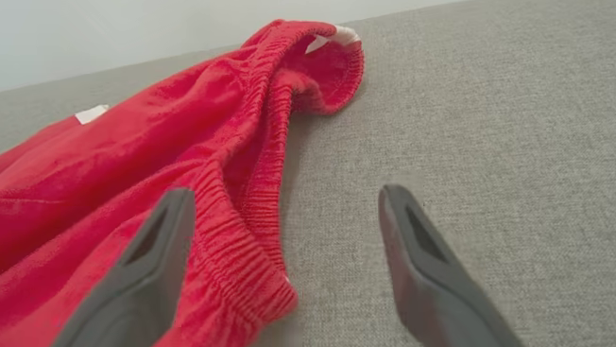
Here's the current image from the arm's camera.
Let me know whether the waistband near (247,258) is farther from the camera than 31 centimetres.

no

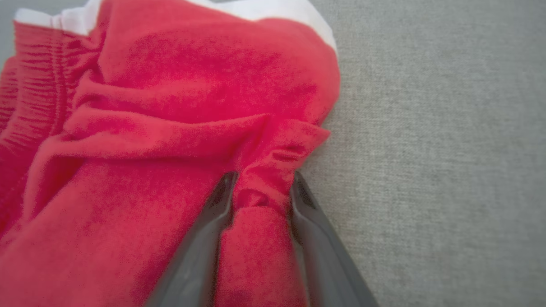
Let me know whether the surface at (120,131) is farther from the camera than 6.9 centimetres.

yes

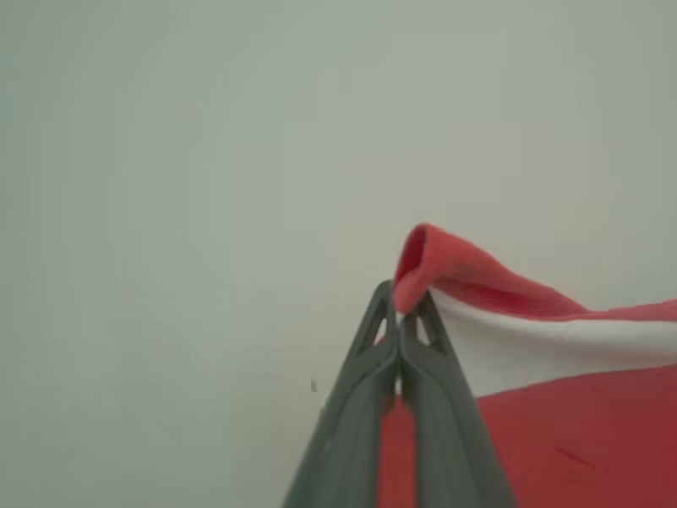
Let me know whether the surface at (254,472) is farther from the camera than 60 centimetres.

no

